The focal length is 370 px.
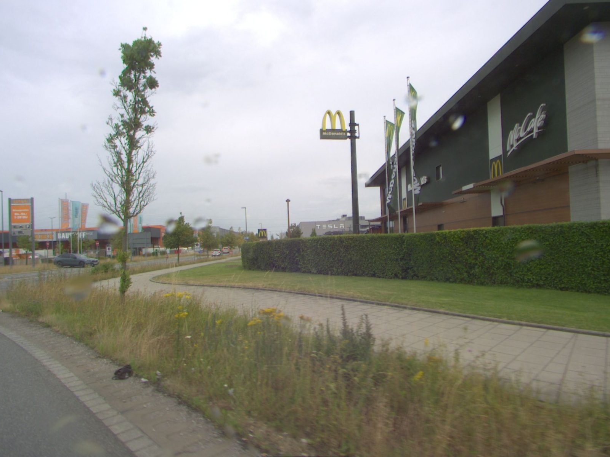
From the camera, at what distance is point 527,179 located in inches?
703

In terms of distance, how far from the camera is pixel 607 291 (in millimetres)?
8723

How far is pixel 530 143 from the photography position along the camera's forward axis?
57.6 ft

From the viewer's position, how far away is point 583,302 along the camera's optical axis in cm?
814

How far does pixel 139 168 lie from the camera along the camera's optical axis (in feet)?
26.9

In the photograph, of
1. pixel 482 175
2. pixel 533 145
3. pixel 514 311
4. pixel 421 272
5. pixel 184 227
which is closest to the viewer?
pixel 514 311

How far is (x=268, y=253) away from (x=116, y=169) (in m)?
11.6

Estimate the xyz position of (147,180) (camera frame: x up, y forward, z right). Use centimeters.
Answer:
(102, 829, -350)

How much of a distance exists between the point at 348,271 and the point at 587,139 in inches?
396

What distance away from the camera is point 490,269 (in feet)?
35.1

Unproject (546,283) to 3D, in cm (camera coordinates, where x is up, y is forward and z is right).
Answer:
(-136, 964, 620)

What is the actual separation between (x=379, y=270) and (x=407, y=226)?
25957 millimetres

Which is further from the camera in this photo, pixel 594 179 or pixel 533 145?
pixel 533 145

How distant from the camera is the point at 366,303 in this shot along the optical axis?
8598 millimetres

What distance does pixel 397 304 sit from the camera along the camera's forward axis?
814cm

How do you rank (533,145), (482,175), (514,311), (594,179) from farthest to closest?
(482,175)
(533,145)
(594,179)
(514,311)

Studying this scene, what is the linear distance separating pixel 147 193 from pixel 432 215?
2689cm

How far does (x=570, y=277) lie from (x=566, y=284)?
7.9 inches

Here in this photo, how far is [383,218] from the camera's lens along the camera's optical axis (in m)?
46.2

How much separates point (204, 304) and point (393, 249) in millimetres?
7259

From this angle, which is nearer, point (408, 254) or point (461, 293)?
point (461, 293)

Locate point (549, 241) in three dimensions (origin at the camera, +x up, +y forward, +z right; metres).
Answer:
(-0.32, 9.56, 6.22)

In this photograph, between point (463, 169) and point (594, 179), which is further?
point (463, 169)
